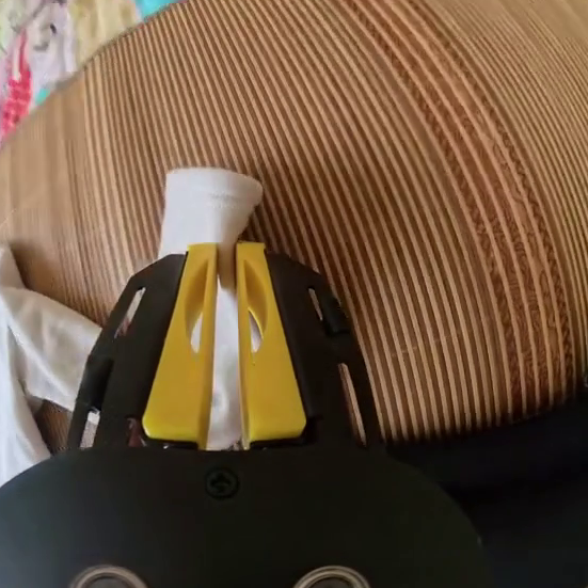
<question>does point (116, 229) sit closer to the lens than point (386, 321) does</question>
<answer>nope</answer>
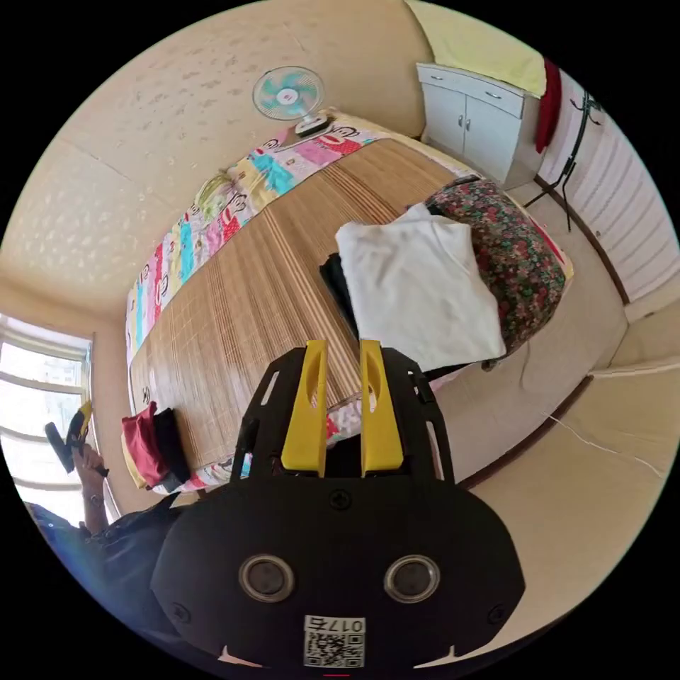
<question>does point (336, 415) sit closer to the lens than point (319, 234) does</question>
<answer>yep</answer>
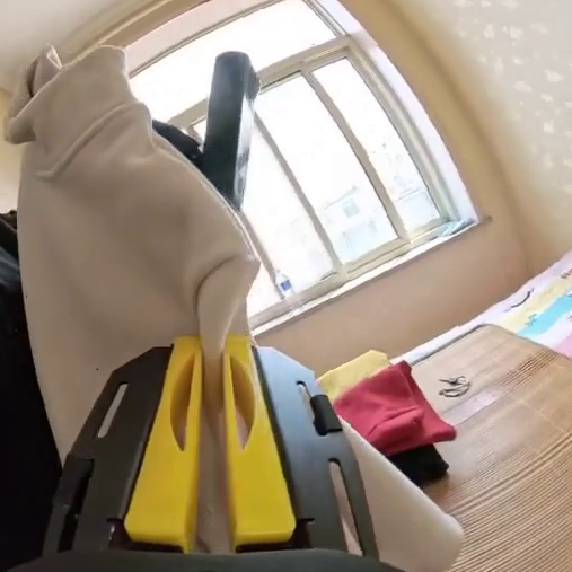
<question>does point (263, 154) sit closer to the lens than point (404, 385) does</question>
<answer>nope</answer>
